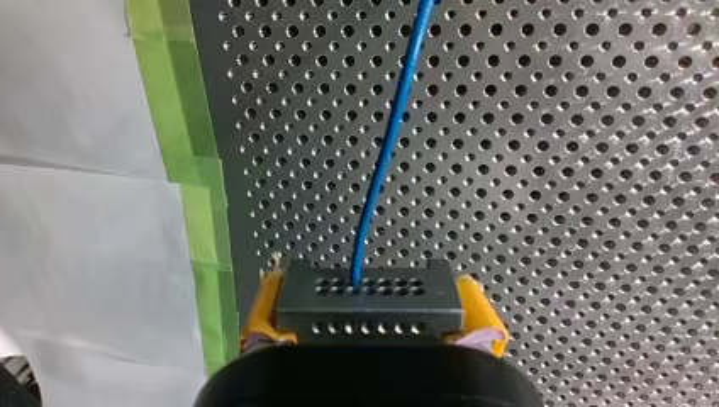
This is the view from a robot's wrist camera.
> Depth to pixel [323, 167], please. Use mm.
~410 mm
> Are the camera and pixel [138, 202] more than 800 mm apart?
no
> Tell me the distance between the camera and pixel [529, 224]. Use mm.
~404 mm
